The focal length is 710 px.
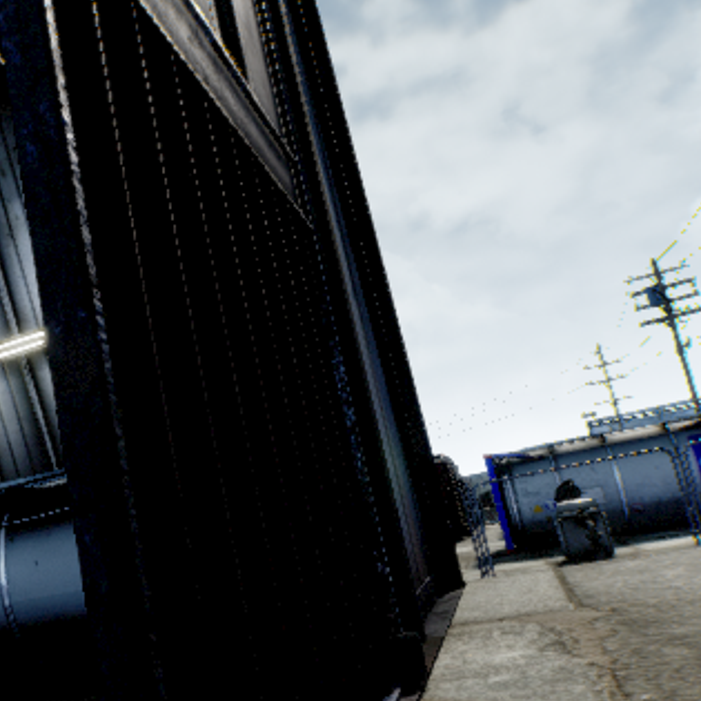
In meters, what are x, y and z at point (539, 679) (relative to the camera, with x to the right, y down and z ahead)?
(1.45, 2.65, 5.80)

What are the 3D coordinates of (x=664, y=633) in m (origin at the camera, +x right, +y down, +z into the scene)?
(2.73, 2.58, 6.79)

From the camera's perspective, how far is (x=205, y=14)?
17.7ft

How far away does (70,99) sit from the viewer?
2924 millimetres

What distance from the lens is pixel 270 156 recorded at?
21.0 ft

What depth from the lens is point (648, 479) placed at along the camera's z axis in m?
21.5

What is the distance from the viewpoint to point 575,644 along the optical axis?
685cm

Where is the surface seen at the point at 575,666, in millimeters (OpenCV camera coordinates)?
(1781, 2627, 6058)

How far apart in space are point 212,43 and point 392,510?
511 cm

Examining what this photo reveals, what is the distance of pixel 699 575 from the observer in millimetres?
9621

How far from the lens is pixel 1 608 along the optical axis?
953cm

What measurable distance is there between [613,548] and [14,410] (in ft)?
44.8

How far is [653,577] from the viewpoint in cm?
1003

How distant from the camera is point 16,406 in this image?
44.3ft
